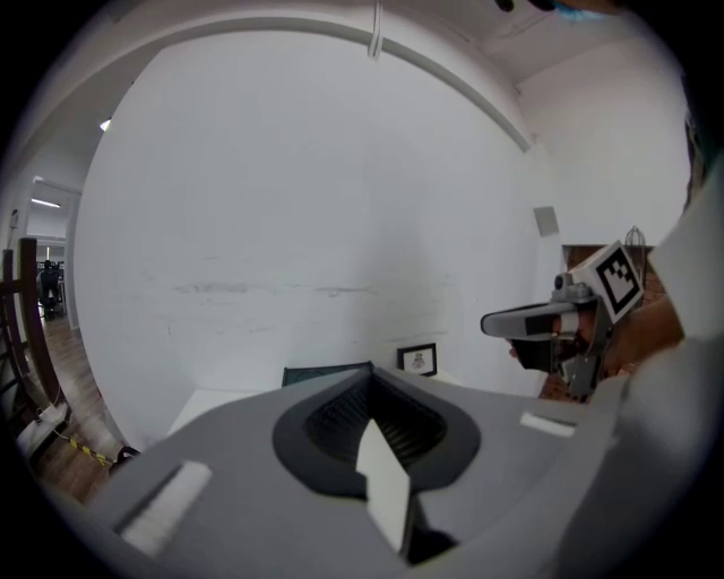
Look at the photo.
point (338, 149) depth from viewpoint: 37.5 cm.
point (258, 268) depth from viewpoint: 34.9 cm.
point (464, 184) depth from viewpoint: 54.4 cm.
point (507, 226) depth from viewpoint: 67.5 cm.
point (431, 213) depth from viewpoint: 49.7 cm.
